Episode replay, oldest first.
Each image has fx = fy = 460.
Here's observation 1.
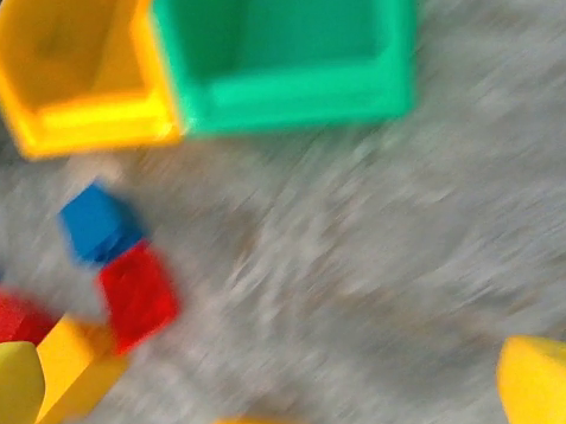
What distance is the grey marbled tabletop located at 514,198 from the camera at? 21.2 cm
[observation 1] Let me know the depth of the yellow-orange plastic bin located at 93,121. 26.9 cm
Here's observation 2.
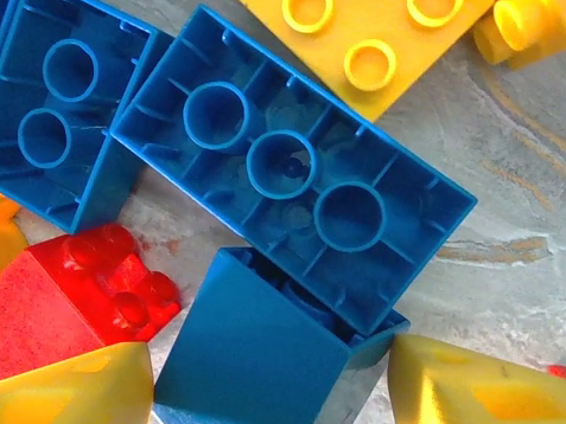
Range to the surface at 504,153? 10.4 cm
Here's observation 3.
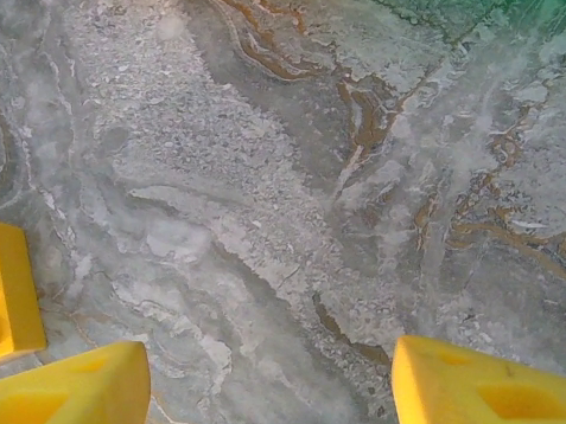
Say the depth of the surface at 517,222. 16.3 cm
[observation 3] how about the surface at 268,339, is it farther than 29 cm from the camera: no
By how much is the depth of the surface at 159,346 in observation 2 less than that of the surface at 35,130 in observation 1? 15.7 cm
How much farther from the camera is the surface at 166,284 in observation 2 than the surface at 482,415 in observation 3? 5.3 cm
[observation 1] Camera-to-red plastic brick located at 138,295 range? 24.1 cm
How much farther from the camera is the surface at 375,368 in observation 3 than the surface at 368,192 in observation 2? 7.4 cm
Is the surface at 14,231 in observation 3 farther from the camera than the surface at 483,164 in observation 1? no
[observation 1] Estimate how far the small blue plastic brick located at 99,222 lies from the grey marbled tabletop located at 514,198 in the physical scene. 21.0 cm
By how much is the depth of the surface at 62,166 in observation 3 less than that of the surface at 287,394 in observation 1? 3.4 cm
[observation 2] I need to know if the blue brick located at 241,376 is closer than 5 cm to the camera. no
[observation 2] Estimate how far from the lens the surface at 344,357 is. 8.1 cm
